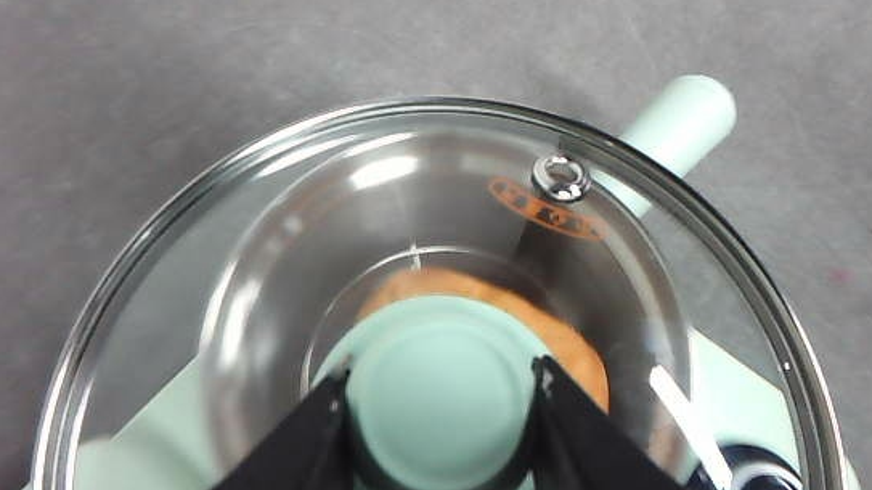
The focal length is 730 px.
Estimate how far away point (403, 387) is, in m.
0.111
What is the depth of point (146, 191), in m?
0.407
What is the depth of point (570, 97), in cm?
44.0
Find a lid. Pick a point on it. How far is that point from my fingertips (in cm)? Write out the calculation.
Where the fingertips would meet: pixel (448, 386), depth ≈ 12.3 cm
Lid: pixel (368, 211), depth ≈ 19.0 cm
Ahead = object depth − fingertip depth = 19.0 − 12.3 = 6.7 cm
Right of the fingertips ≈ -2.0 cm
Down from the fingertips ≈ -3.0 cm
Total distance = √(ahead² + right² + down²) = √(6.7² + (-2.0)² + (-3.0)²) = 7.6 cm
